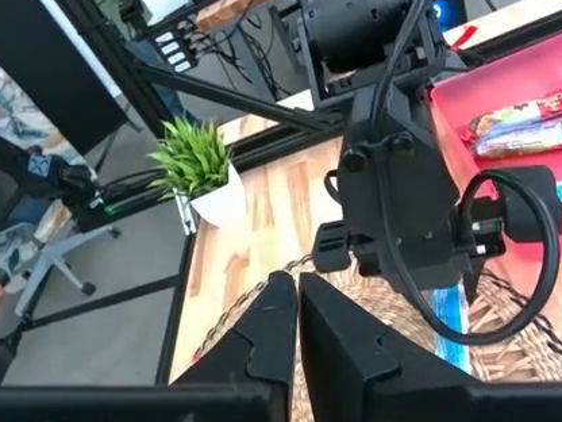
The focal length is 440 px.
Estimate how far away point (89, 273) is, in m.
2.275
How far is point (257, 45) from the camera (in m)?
1.712
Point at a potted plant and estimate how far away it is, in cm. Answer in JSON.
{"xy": [200, 180], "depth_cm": 59.4}
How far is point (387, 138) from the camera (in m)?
0.224
